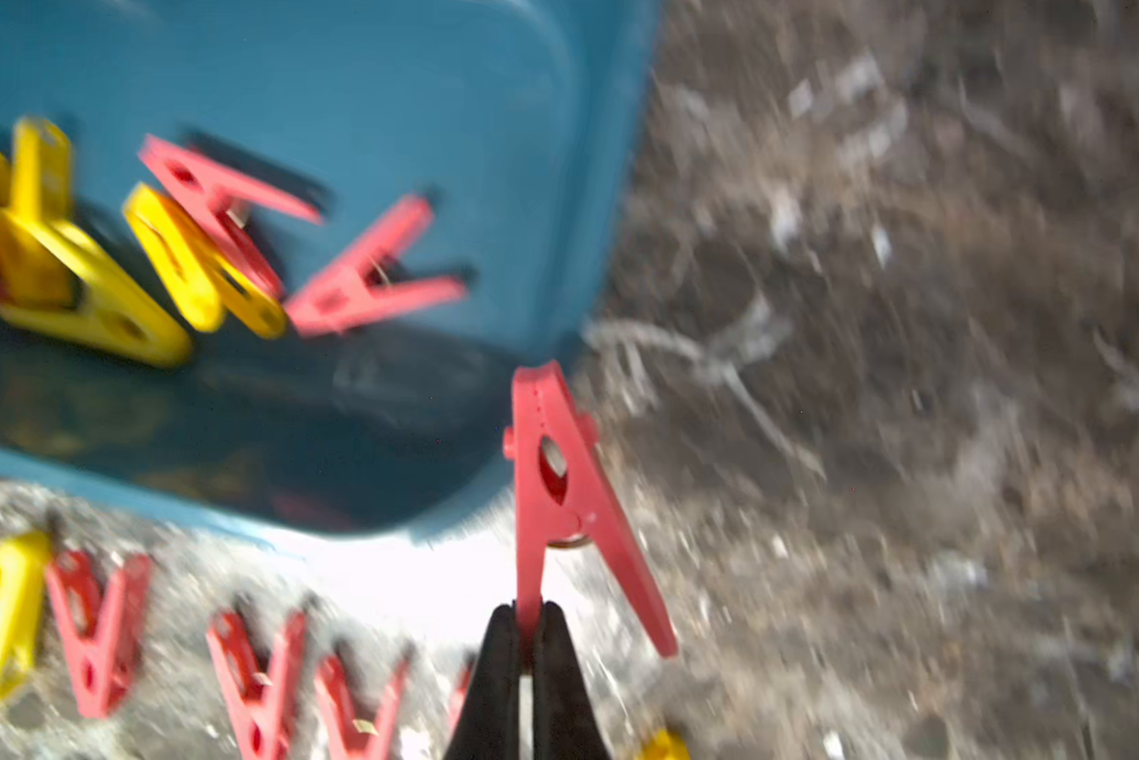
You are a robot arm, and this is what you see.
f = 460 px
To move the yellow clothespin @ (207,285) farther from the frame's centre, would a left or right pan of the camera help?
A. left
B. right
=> B
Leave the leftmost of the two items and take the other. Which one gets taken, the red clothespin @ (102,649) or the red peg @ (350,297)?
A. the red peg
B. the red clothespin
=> A
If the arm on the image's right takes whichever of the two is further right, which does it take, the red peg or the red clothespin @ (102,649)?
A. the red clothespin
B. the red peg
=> B
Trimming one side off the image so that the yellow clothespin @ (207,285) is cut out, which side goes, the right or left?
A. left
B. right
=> A
